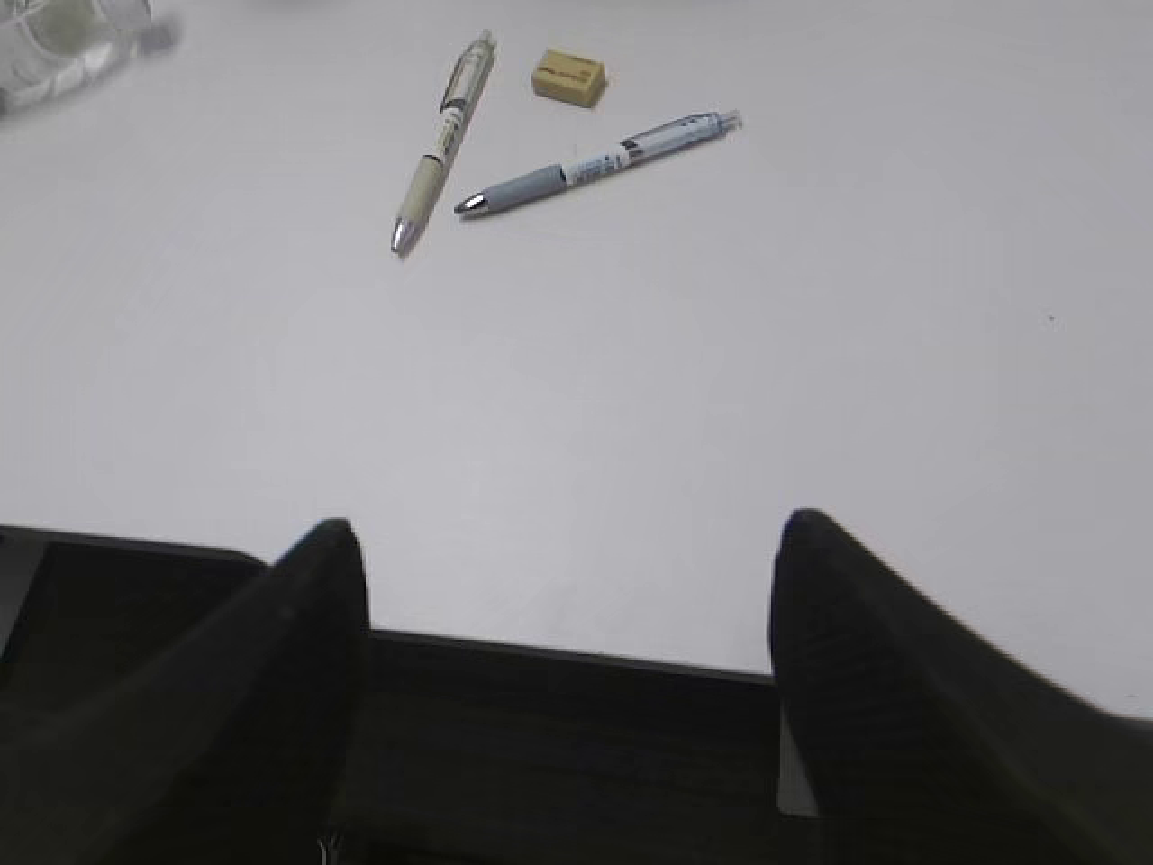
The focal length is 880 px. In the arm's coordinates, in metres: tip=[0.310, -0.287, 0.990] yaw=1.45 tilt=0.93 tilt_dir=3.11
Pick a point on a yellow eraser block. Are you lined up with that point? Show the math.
Yellow eraser block: pixel (562, 76)
Spot straight below the gripper: (670, 837)
Error right in the image: about -0.021 m
Error up in the image: about 0.314 m
Image right, in the arm's axes = (cos(yaw), sin(yaw)) = (cos(1.45), sin(1.45)) = (0.121, 0.993)
Image up, in the arm's axes = (-sin(yaw), cos(yaw)) = (-0.993, 0.121)
Move = error right * image right + error up * image up = -0.021 * (0.121, 0.993) + 0.314 * (-0.993, 0.121) = (-0.314, 0.017) m
Goal = tip + move = (0.310, -0.287) + (-0.314, 0.017) = (-0.004, -0.270) m
Length of the move = sqrt((-0.314)^2 + 0.017^2) = 0.314 m
Lined up (within 0.02 m)? 0.314 >= 0.02, so no
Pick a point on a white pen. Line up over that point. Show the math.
White pen: pixel (690, 130)
Spot straight below the gripper: (670, 837)
Error right in the image: about 0.040 m
Error up in the image: about 0.275 m
Image right, in the arm's axes = (cos(yaw), sin(yaw)) = (cos(1.45), sin(1.45)) = (0.121, 0.993)
Image up, in the arm's axes = (-sin(yaw), cos(yaw)) = (-0.993, 0.121)
Move = error right * image right + error up * image up = 0.040 * (0.121, 0.993) + 0.275 * (-0.993, 0.121) = (-0.268, 0.073) m
Goal = tip + move = (0.310, -0.287) + (-0.268, 0.073) = (0.042, -0.214) m
Length of the move = sqrt((-0.268)^2 + 0.073^2) = 0.278 m
Already lined up (within 0.02 m)? 0.278 >= 0.02, so no
